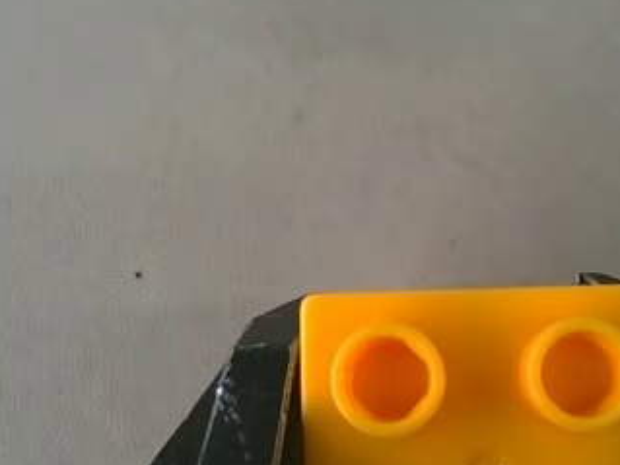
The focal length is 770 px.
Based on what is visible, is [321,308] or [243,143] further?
[243,143]

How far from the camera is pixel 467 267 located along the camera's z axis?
0.119m

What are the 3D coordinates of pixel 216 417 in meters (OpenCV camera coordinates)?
(-0.009, 0.017, 0.071)

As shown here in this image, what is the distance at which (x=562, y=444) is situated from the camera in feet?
0.224

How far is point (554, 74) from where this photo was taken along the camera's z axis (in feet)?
0.418

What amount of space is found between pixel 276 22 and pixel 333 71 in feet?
0.044

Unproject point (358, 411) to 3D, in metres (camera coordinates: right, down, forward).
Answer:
(0.005, 0.017, 0.071)

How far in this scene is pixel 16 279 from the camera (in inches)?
4.95

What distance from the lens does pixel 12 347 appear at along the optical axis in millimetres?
123

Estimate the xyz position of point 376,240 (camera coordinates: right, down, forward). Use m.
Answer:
(0.011, 0.001, 0.122)

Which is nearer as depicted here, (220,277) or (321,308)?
(321,308)

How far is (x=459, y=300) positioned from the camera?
0.073 metres

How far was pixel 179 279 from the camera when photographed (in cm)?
12.3

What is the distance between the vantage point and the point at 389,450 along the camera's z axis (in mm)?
70

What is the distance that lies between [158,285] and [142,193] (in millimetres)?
16

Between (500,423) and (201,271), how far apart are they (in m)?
0.065

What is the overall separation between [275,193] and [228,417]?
0.197ft

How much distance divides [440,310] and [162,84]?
3.07 inches

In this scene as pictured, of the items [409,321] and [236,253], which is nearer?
[409,321]

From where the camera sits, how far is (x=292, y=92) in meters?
0.131
